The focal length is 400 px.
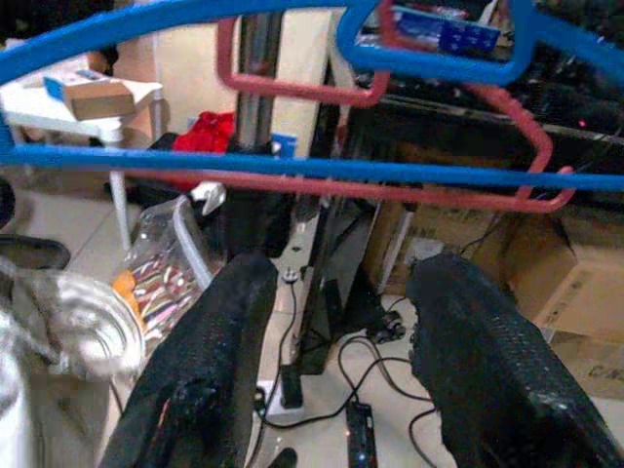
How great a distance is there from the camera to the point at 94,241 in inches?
48.35

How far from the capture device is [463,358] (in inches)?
2.91

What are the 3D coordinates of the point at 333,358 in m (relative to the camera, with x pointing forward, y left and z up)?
(1.024, -0.062, -0.335)

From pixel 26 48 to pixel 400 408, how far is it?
1.000 metres

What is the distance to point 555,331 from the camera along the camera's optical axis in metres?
1.010

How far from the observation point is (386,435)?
889 mm

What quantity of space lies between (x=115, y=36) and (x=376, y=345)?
1050 mm

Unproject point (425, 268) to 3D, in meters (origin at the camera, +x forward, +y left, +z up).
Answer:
(0.086, -0.025, -0.009)

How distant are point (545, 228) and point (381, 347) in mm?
510

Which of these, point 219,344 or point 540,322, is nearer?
point 219,344

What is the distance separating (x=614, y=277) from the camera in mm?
816

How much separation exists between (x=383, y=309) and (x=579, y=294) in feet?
1.497

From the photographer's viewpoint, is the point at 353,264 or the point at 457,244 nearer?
the point at 353,264

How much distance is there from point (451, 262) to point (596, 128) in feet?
2.337

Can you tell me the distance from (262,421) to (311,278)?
336 millimetres

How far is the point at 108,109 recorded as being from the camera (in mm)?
1018

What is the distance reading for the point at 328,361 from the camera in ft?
3.318

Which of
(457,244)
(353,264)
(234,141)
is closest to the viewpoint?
(234,141)

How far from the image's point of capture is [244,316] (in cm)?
7.2

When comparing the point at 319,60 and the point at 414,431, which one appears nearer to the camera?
the point at 414,431

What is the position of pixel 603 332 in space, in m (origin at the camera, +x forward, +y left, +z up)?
(0.901, -0.677, -0.238)

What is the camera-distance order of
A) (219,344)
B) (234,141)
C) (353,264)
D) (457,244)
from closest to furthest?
(219,344) < (234,141) < (353,264) < (457,244)

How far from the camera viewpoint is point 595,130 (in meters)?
0.616
